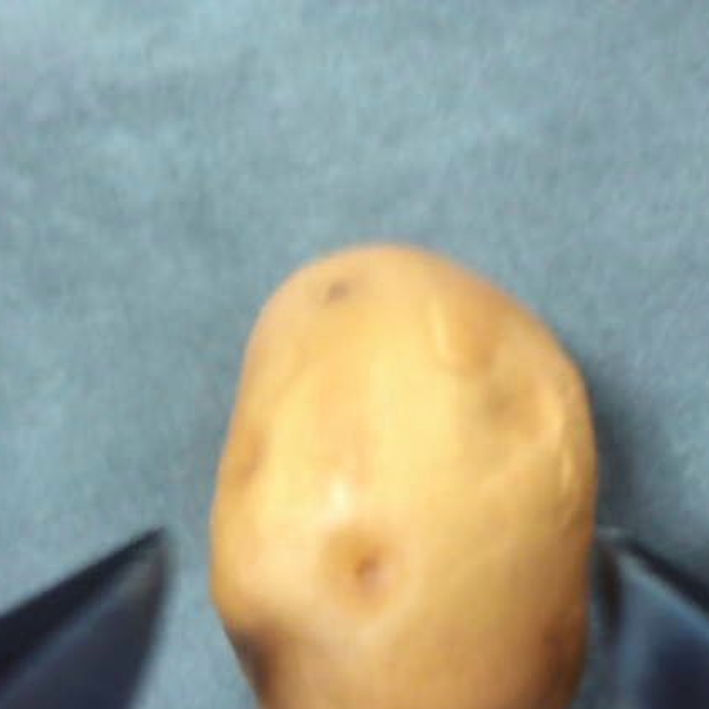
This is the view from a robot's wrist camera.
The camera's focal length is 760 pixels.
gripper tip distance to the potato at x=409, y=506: 0.040 meters
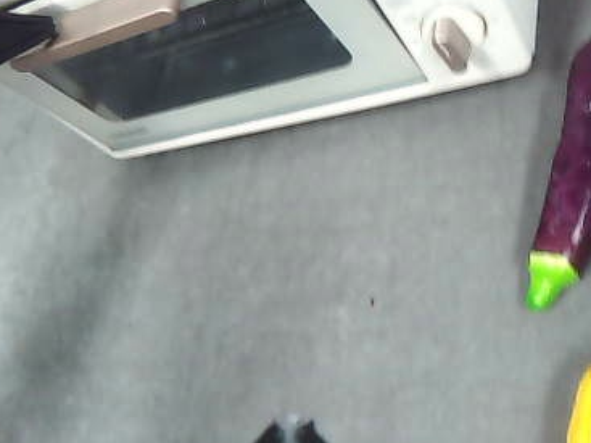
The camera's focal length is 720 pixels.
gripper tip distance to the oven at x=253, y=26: 0.373 meters
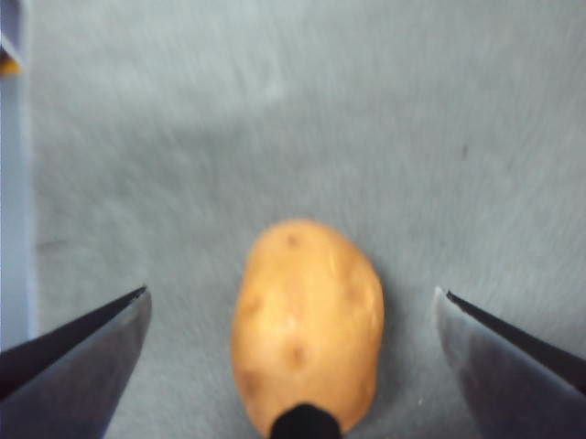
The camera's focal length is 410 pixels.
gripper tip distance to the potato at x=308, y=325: 0.022 meters
